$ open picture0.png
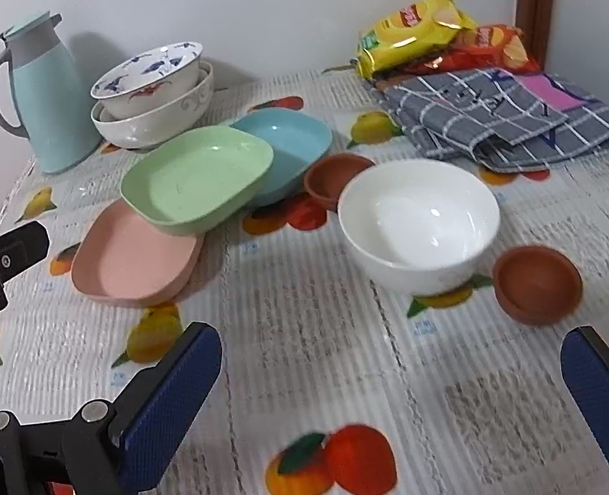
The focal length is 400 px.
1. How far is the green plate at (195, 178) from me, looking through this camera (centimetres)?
40.3 cm
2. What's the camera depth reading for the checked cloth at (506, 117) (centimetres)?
40.4 cm
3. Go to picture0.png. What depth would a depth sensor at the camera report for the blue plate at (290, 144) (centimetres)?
45.9 cm
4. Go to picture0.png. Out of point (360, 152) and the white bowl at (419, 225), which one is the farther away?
point (360, 152)
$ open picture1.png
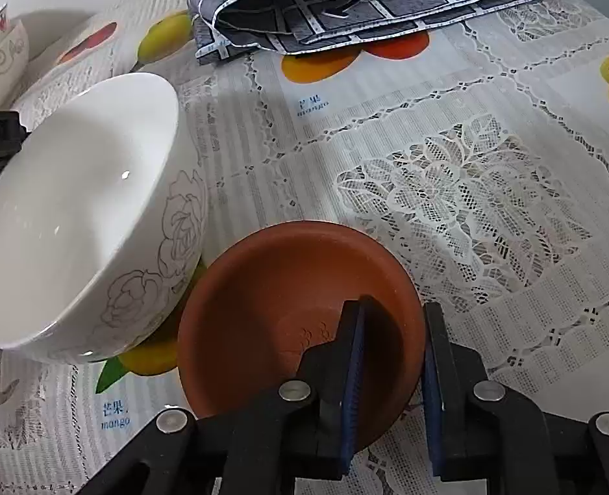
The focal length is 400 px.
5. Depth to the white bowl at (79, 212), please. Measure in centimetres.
17.5 cm
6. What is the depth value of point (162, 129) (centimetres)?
14.2 cm
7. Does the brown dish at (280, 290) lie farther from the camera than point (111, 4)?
no
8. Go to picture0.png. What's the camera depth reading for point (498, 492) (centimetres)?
19.0 cm
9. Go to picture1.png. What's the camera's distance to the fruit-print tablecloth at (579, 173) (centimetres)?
12.6 cm
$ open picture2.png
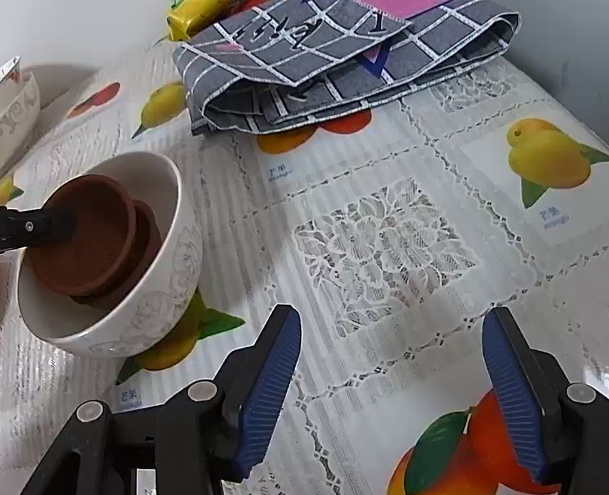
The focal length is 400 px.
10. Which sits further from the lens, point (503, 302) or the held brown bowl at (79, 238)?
the held brown bowl at (79, 238)
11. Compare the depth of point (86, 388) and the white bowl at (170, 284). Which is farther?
point (86, 388)
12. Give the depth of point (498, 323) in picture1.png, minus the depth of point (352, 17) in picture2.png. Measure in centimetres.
-19.0 cm
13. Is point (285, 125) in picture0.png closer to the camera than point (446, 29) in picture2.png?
no
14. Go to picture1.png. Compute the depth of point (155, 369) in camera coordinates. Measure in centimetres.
14.7 cm
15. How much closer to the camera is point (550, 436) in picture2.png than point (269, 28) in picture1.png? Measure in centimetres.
13.6 cm
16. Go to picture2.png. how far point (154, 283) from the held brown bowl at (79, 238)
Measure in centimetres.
8.3 cm
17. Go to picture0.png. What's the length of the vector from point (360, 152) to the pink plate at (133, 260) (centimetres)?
27.4 cm
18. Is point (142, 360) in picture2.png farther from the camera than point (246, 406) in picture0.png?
no
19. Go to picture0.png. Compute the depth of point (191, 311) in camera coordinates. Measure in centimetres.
33.2 cm
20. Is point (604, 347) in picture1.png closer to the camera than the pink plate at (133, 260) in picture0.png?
yes
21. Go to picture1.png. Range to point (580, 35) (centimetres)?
16.2 cm
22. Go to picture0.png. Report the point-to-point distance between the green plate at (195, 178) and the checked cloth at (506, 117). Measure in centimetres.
35.6 cm
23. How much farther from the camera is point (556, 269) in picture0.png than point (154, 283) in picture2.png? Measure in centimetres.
9.8 cm
